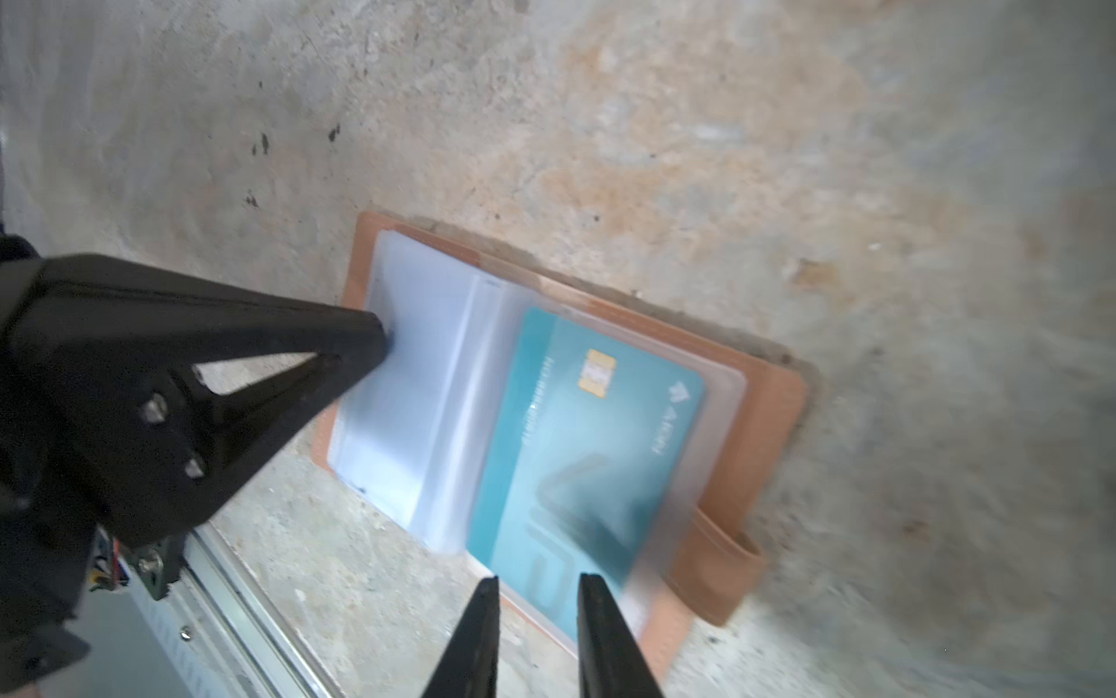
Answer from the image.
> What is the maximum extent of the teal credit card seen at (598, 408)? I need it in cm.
8.9 cm
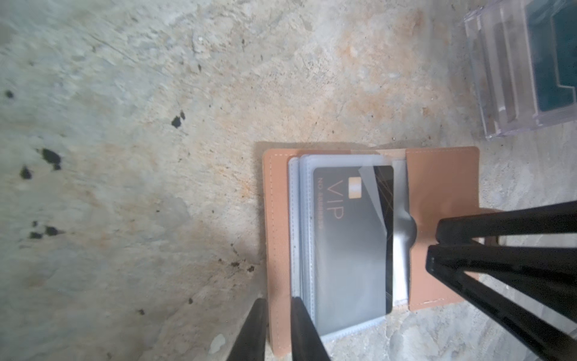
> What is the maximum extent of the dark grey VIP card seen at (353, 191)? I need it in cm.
8.5 cm
